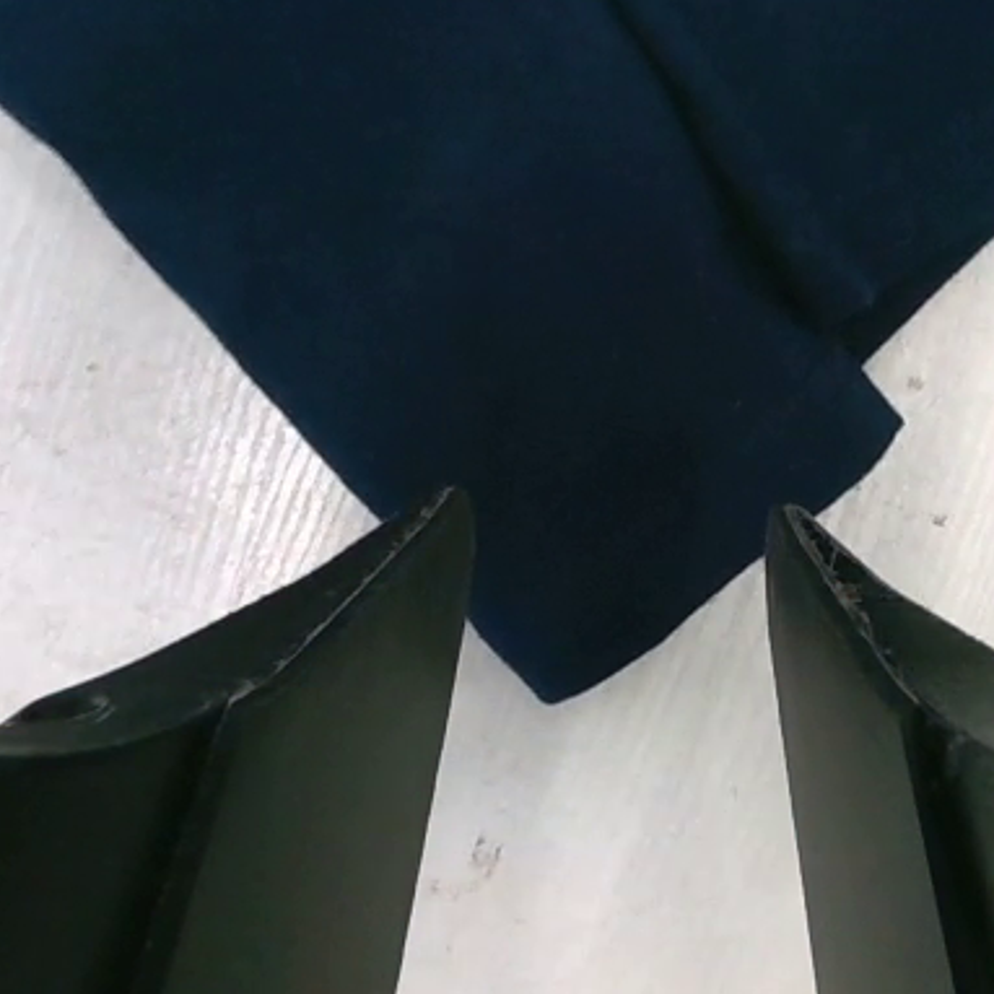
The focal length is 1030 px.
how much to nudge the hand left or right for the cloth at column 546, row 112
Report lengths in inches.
About 0.6 inches to the left.

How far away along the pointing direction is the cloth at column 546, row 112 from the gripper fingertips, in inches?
3.1 inches more.

